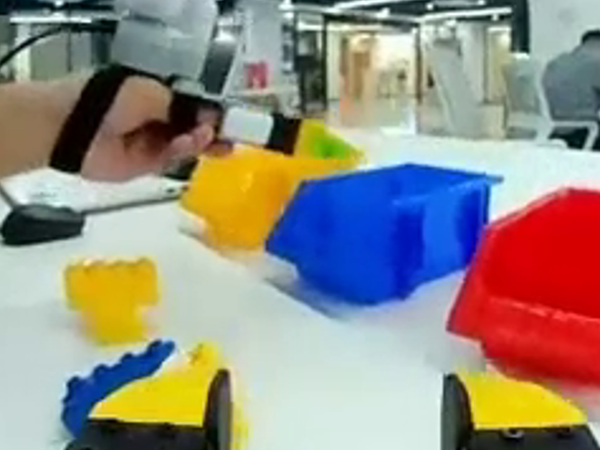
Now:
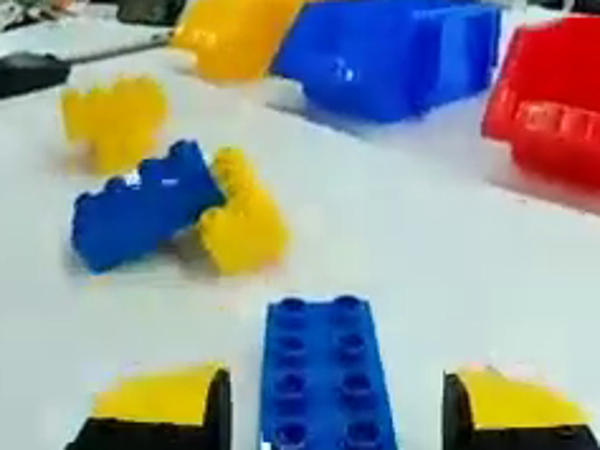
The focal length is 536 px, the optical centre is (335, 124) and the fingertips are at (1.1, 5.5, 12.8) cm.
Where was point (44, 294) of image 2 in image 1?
out of view
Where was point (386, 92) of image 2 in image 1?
[371, 274]
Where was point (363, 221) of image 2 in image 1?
[330, 418]
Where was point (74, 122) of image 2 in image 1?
[75, 293]
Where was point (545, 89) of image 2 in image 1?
[513, 286]
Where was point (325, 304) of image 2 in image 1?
out of view
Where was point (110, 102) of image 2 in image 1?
[107, 279]
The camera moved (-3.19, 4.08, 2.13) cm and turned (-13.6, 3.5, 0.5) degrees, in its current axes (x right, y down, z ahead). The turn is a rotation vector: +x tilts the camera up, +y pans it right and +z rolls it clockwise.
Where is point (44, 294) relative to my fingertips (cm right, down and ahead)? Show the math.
Same point in image 1: out of view, so can't triangulate
Depth ≈ 18.3 cm
Right of the camera ≈ -11.6 cm
Down from the camera ≈ 6.8 cm
Offset = (right, down, depth) - fingertips = (-11.6, 6.8, 18.3) - (1.1, 5.5, 12.8) = (-12.7, 1.3, 5.5) cm
Between the fingers? no
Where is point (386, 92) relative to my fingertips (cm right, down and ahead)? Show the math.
Same point in image 1: (371, 274)
Lens distortion: too large to triangulate
Depth ≈ 35.8 cm
Right of the camera = (x - centre x) * depth / focal length = (386 - 335) * 35.8 / 536 = 3.4 cm
Down from the camera = (y - centre y) * depth / focal length = (92 - 124) * 35.8 / 536 = -2.1 cm
Offset = (right, down, depth) - fingertips = (3.4, -2.1, 35.8) - (1.1, 5.5, 12.8) = (2.3, -7.6, 23.0) cm
Between the fingers? no
